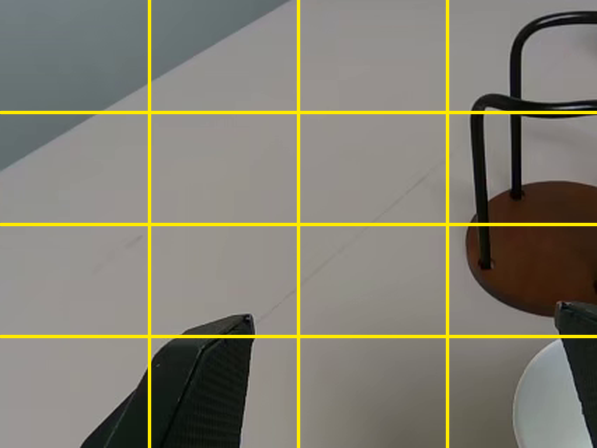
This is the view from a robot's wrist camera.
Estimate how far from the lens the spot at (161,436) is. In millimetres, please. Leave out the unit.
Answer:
64
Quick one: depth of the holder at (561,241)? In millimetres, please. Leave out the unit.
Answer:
306
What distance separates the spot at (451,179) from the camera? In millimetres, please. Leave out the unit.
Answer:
385
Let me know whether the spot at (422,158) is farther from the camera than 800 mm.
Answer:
no
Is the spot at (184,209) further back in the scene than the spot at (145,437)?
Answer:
yes
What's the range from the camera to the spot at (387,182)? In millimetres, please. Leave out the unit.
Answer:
402
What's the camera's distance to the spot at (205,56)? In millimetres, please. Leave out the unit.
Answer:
670
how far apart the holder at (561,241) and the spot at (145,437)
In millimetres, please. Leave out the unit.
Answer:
295
